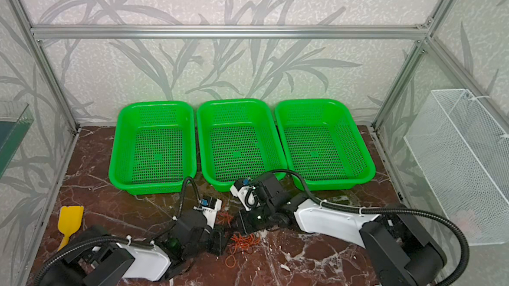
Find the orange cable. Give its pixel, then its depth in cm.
(256, 250), 92.0 cm
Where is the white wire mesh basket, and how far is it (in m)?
(498, 199), 0.617 m
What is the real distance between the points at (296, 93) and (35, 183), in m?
0.945
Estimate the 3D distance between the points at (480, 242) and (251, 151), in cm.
66.2
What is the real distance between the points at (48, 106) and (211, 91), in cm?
57.7
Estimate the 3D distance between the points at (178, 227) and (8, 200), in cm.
53.5
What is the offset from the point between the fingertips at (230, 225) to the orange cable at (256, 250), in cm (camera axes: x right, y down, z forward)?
7.5, 7.1, 0.3
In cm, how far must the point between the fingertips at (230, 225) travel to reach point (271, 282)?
18.6
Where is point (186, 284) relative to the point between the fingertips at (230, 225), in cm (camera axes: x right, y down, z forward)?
-12.1, 14.2, -6.0
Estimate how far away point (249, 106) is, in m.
1.191
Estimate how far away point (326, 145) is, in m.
1.170
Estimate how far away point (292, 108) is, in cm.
119.3
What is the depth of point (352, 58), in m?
1.068
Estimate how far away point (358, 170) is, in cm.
105.3
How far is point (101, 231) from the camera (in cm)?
52.0
